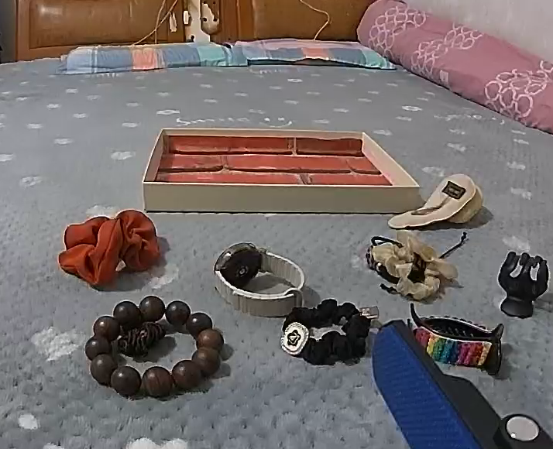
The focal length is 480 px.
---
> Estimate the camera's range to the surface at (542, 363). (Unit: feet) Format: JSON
{"value_ft": 1.0}
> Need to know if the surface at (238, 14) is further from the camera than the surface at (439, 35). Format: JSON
{"value": true}
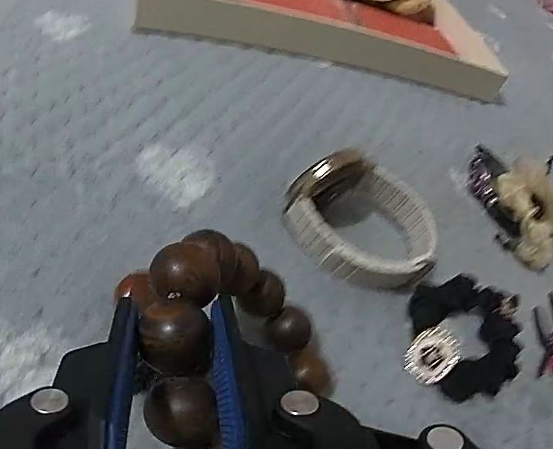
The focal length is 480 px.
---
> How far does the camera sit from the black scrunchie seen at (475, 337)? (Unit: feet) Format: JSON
{"value_ft": 0.7}
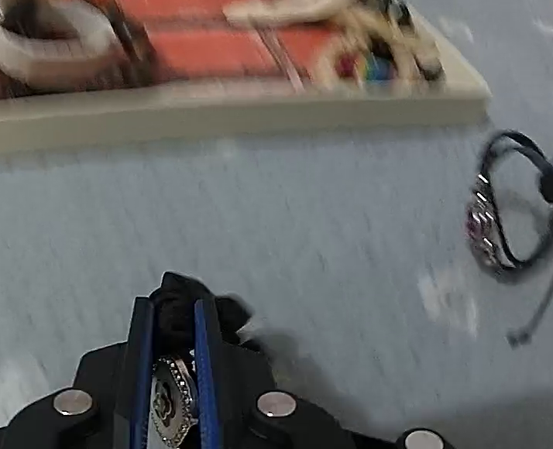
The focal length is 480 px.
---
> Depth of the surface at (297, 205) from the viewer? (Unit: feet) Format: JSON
{"value_ft": 0.8}
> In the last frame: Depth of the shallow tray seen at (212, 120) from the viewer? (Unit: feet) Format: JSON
{"value_ft": 0.8}
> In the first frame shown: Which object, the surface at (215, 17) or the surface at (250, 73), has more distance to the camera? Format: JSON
{"value": "surface at (215, 17)"}
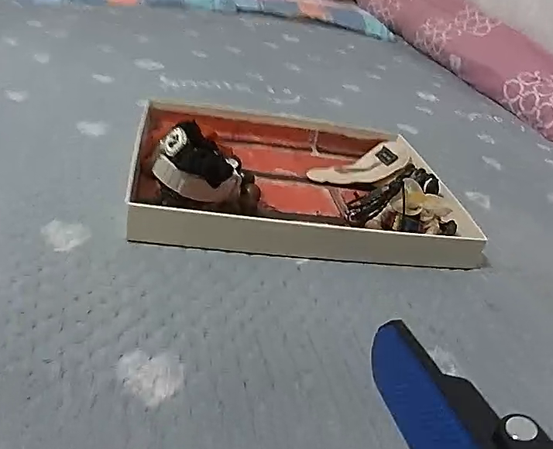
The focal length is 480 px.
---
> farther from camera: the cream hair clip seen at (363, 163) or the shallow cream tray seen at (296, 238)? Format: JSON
{"value": "cream hair clip"}
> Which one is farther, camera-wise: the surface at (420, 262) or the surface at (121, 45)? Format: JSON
{"value": "surface at (121, 45)"}
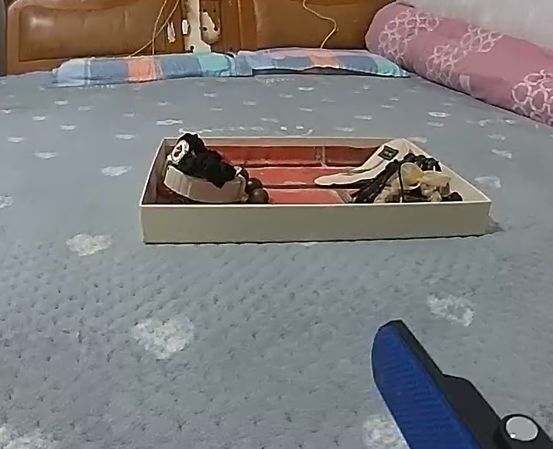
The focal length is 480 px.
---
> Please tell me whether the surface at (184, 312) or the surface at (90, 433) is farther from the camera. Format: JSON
{"value": "surface at (184, 312)"}
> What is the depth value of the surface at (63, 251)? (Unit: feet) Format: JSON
{"value_ft": 1.2}
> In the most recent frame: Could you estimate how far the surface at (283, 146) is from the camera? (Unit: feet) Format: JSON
{"value_ft": 2.0}
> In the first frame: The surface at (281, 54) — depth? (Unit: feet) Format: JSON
{"value_ft": 5.8}
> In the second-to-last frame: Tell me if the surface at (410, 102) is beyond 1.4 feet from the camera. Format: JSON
{"value": true}
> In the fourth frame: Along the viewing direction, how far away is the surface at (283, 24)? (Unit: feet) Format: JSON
{"value_ft": 4.7}
